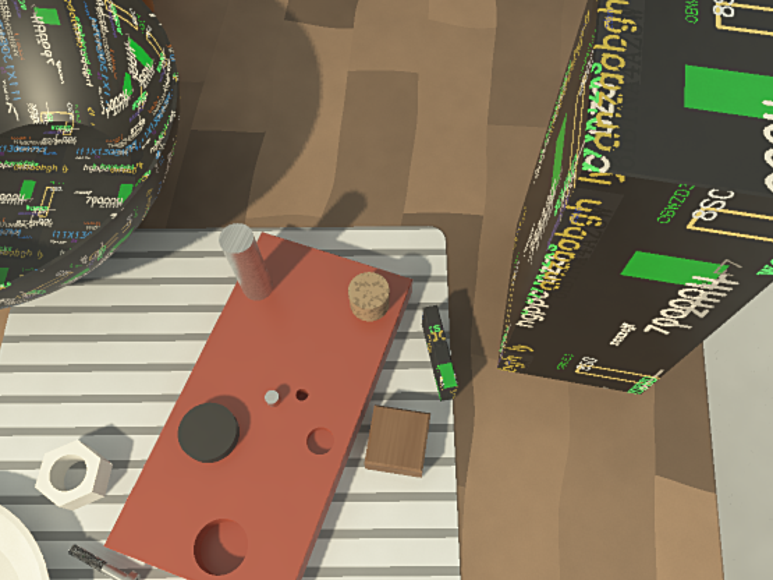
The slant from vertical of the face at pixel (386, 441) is 90 deg.
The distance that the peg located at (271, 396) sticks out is 7 mm.
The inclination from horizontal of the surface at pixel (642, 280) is 90 deg.
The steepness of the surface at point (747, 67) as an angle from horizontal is 0 deg.
